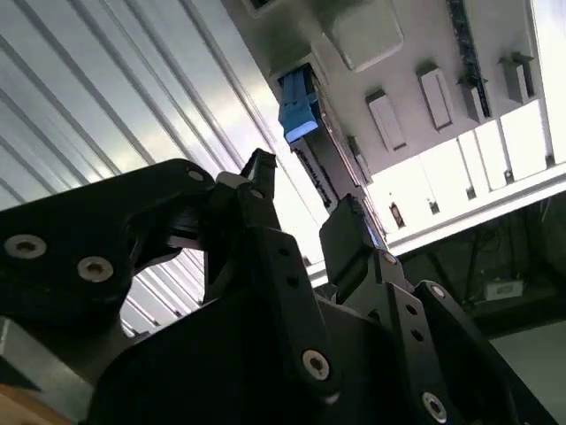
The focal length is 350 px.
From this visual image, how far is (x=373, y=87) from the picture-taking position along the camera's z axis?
1.015 feet

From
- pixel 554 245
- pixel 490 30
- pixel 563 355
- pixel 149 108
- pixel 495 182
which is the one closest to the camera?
pixel 490 30

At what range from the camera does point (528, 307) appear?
1.58 meters

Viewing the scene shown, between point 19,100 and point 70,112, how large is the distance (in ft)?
0.16

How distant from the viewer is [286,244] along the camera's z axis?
0.298ft

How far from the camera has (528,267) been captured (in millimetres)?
1481

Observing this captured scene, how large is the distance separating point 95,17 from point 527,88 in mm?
370

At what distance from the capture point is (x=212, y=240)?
10.9cm

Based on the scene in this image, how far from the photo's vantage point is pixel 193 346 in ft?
0.21

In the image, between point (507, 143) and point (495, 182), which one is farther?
point (495, 182)

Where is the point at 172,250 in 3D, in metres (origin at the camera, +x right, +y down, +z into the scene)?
(-0.032, 0.012, 0.105)

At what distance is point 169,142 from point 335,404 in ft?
1.08

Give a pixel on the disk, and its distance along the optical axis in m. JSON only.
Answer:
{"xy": [298, 109], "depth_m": 0.179}

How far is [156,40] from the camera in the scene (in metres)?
0.30

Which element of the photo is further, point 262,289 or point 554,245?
point 554,245

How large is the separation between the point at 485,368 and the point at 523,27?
1.014ft

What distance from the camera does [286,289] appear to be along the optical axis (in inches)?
3.00

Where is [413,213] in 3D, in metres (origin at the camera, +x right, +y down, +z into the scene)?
(0.148, 0.003, 0.392)
